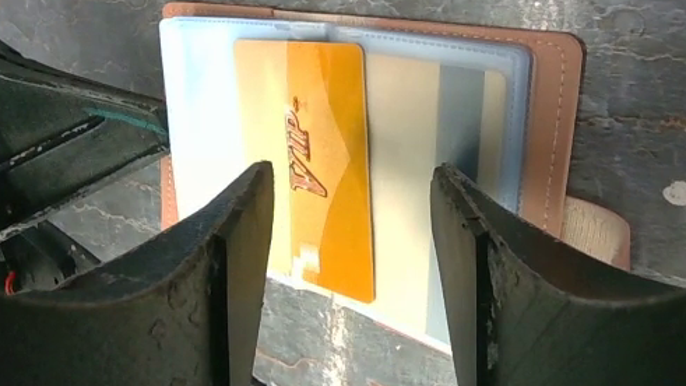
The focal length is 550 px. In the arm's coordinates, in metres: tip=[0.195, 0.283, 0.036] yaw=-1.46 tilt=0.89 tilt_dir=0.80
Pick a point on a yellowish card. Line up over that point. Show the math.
Yellowish card: at (301, 90)
Going straight down, the gripper lands at: (391, 158)
Error right in the image ≈ -0.031 m
Error up in the image ≈ 0.019 m
Image right, in the arm's axes = (cos(yaw), sin(yaw)) = (cos(-1.46), sin(-1.46)) = (0.111, -0.994)
Image up, in the arm's axes = (-sin(yaw), cos(yaw)) = (0.994, 0.111)
Move = error right × image right + error up × image up = -0.031 × (0.111, -0.994) + 0.019 × (0.994, 0.111) = (0.015, 0.033) m
Target = tip + move = (0.195, 0.283) + (0.015, 0.033) = (0.210, 0.316) m
Distance to move = √(0.015² + 0.033²) = 0.036 m
Lined up before the move (within 0.02 m)? 0.036 ≥ 0.02, so no
